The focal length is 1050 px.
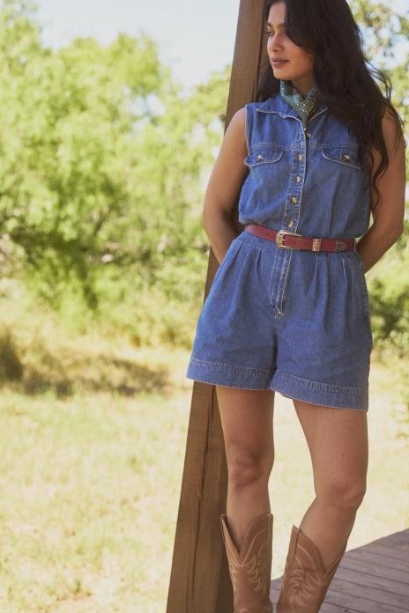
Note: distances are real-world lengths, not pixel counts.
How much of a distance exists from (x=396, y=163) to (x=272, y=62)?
1.14 feet

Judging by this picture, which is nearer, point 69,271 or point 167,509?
point 167,509

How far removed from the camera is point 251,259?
2310 mm

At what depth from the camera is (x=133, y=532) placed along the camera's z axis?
7.29 metres

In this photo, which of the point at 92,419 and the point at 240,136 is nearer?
the point at 240,136

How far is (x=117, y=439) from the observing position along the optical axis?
386 inches

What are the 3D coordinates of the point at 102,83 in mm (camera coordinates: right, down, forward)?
(-1260, -2768, 13125)

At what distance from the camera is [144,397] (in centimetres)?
1138

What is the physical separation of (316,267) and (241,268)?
17 centimetres

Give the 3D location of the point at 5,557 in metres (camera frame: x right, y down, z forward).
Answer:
(-1.23, 1.55, 6.51)

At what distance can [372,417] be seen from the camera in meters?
10.9

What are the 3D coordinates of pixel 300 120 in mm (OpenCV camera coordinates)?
(208, -404, 2287)

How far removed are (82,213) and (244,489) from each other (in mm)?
10207

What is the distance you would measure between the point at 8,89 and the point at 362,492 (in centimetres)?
1046

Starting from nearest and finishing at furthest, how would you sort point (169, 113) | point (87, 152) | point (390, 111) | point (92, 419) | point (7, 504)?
point (390, 111) < point (7, 504) < point (92, 419) < point (87, 152) < point (169, 113)

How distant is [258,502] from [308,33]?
41.5 inches

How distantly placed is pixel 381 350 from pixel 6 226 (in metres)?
4.31

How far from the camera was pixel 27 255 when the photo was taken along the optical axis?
12.0 metres

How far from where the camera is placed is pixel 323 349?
223 centimetres

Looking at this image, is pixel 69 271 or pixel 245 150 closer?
pixel 245 150

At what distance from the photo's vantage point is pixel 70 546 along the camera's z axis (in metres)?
6.83

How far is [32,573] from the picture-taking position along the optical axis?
20.6 ft

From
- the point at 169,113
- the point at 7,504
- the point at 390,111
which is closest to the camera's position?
the point at 390,111
